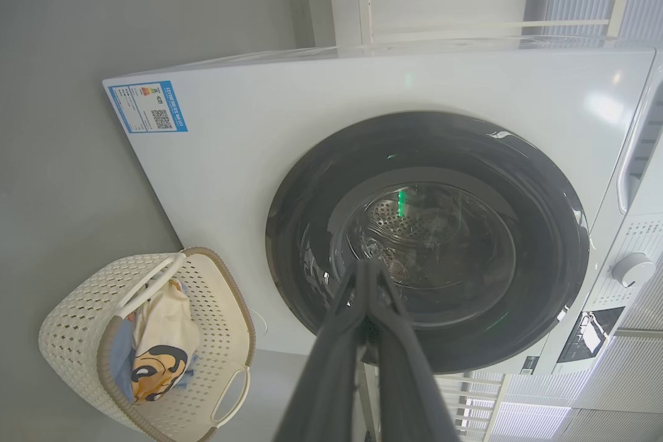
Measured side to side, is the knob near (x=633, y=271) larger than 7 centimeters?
no
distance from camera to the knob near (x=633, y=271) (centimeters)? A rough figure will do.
about 41 centimeters
